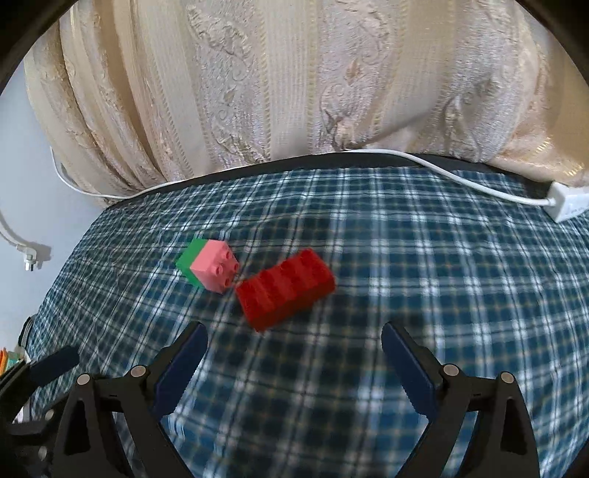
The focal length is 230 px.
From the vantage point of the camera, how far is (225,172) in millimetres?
348

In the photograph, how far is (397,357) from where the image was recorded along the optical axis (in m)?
0.087

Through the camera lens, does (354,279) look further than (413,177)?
No

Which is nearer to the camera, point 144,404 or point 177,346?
point 144,404

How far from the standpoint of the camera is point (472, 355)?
100 millimetres

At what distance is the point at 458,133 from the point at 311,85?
0.185 m

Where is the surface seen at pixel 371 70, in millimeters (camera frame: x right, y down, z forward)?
(86, -215, 182)

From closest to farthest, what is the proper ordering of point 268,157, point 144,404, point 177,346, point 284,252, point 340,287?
point 144,404 → point 177,346 → point 340,287 → point 284,252 → point 268,157

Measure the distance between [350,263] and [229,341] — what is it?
4.20 inches

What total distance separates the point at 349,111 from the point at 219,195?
0.206 metres

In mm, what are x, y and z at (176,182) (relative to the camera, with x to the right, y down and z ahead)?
(-238, -152, 390)

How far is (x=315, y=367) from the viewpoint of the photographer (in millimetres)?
125

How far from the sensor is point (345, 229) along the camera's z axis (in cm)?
19.6

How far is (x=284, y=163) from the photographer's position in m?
0.313

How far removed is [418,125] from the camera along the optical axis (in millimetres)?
218

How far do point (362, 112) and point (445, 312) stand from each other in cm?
24.2

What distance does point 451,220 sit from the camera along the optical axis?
175 millimetres

